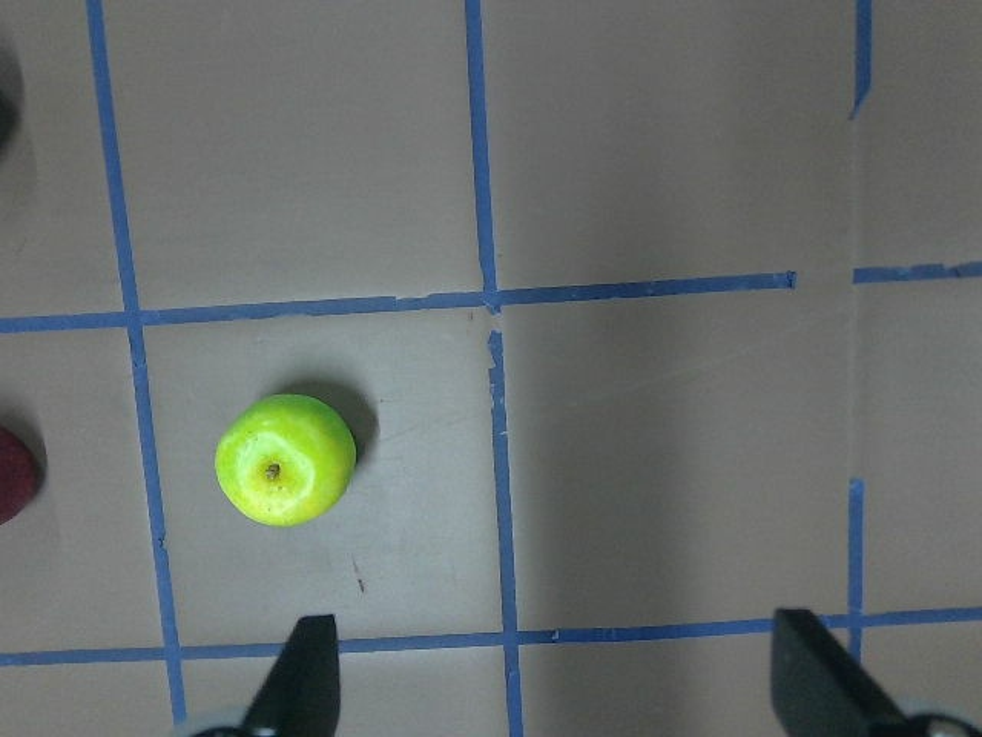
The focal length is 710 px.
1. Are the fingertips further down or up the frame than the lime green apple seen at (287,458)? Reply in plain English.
The fingertips are further down in the frame.
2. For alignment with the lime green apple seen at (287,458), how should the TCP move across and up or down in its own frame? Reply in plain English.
In the gripper frame, pointing the fingers straight at the lime green apple seen at (287,458) calls for a shift of 0.137 meters to the left and 0.023 meters down.
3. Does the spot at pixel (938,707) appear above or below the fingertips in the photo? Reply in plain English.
The spot at pixel (938,707) appears below the fingertips in the photo.
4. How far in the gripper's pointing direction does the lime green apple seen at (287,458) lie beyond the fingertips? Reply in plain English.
The remaining forward travel before the fingers are even with the lime green apple seen at (287,458) is 0.259 meters.
